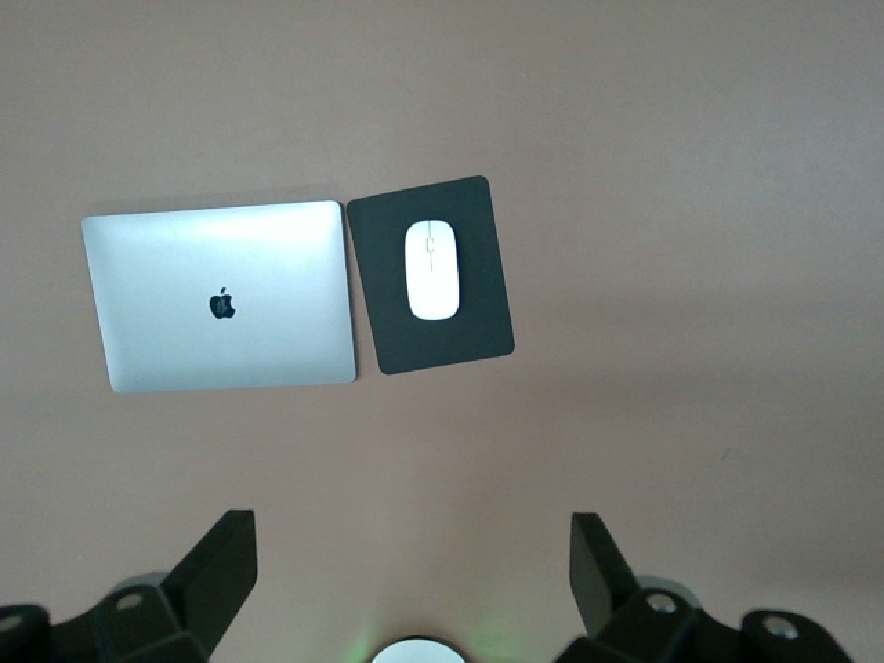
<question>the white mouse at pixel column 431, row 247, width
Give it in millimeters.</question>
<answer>about 55 millimeters</answer>
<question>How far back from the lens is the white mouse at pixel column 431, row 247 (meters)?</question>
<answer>about 0.592 meters</answer>
